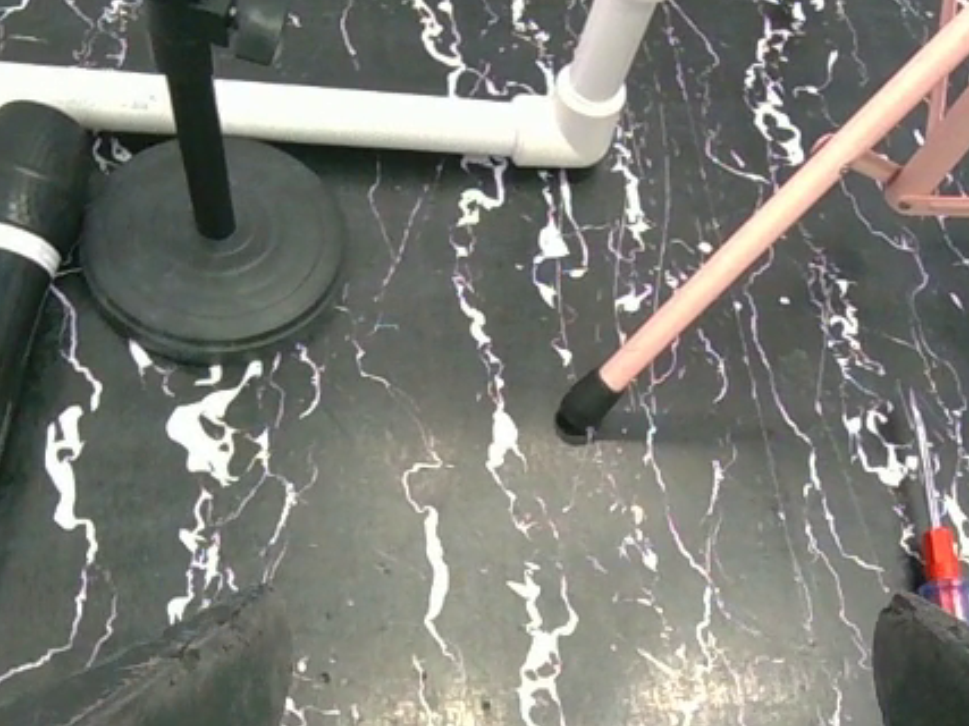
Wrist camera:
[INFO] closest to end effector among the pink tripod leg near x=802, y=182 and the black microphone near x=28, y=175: The pink tripod leg
